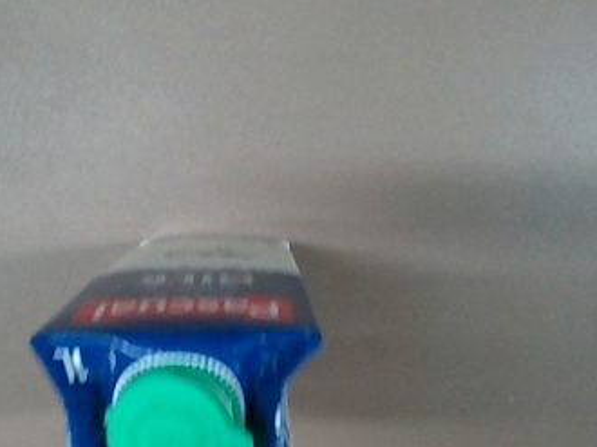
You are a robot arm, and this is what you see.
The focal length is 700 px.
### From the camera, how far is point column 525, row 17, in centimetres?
35.2 cm

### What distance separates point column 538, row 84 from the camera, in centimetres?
35.6 cm

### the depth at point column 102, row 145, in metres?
0.340 m

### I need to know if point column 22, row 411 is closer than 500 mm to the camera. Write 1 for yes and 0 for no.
1

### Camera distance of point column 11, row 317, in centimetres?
34.3 cm

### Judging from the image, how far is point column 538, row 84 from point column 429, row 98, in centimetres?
5.2 cm

